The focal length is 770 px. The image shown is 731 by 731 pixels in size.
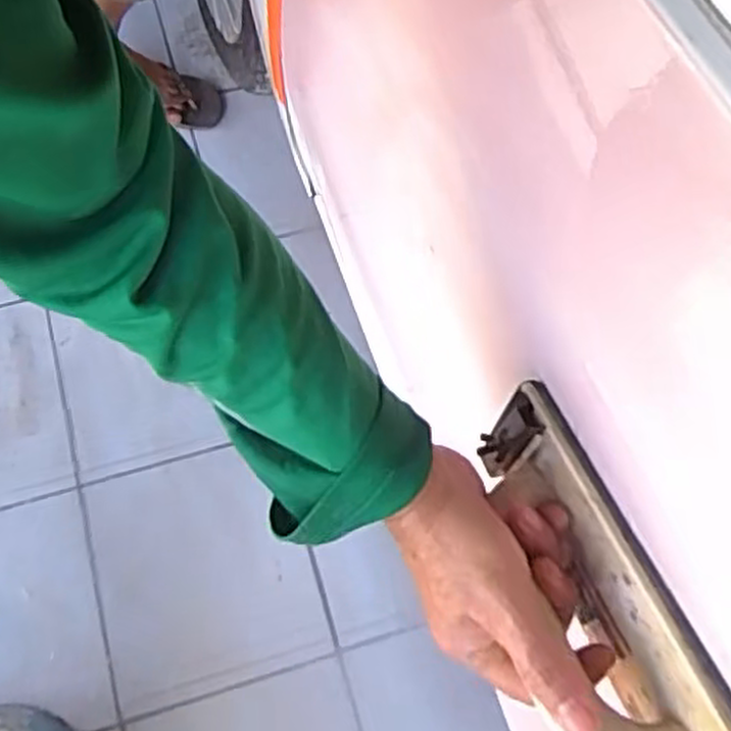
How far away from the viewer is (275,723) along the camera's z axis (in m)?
1.141

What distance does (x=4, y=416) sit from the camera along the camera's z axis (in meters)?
1.133

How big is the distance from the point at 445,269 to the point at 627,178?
5.99 inches

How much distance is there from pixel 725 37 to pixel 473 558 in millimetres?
271

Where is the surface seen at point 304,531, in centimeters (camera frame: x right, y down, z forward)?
(-3.7, 8.2, 44.3)

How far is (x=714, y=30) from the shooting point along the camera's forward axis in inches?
13.31

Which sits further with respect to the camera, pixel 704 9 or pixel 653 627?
pixel 653 627

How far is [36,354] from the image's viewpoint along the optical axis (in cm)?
115.3

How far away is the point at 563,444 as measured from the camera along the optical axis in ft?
1.536

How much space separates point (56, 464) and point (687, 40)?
104.9 cm

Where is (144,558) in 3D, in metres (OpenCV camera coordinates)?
(-0.328, 0.264, 1.168)

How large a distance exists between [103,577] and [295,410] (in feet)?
2.846

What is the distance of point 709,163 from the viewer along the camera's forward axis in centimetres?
40.2

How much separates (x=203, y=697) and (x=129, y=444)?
1.140 ft

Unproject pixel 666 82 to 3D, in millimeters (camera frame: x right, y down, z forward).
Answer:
(157, -154, 414)

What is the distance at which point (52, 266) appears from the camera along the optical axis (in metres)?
0.315

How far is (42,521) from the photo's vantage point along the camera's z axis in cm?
112.9

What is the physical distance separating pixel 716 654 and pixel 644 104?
0.878 ft

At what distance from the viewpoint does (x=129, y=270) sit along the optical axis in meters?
0.335

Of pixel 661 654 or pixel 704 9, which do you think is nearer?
pixel 704 9

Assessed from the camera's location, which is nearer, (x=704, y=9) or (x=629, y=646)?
(x=704, y=9)
